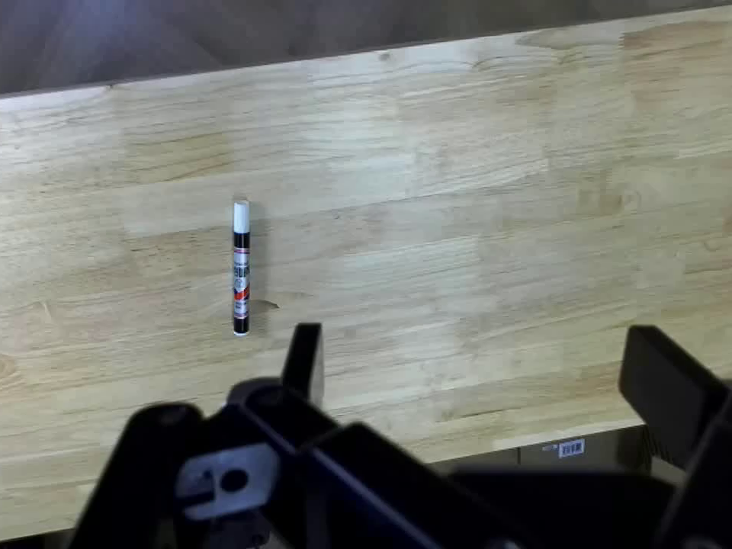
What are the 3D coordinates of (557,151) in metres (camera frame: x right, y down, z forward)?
(0.188, -0.121, 0.548)

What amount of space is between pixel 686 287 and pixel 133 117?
0.62m

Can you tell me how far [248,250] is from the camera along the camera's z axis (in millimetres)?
543

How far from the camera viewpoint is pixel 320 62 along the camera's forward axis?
1.575ft

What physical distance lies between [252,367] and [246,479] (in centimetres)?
52.4

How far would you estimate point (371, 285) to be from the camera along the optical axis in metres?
0.59

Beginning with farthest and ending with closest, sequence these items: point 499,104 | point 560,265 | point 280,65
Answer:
point 560,265 → point 499,104 → point 280,65

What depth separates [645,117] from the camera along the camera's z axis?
543 millimetres

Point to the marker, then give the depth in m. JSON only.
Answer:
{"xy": [242, 282], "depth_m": 0.554}

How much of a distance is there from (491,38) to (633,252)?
0.29 m

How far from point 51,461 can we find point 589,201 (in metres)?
0.67

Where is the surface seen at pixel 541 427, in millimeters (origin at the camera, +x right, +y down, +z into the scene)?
(232, 202, 735)

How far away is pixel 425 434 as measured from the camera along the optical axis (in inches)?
28.02

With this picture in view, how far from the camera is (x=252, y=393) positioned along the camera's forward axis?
0.381ft

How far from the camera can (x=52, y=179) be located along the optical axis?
1.642 ft

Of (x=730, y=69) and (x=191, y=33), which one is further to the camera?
(x=191, y=33)

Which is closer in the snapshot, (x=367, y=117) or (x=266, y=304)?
(x=367, y=117)

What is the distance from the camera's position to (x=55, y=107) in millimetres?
473
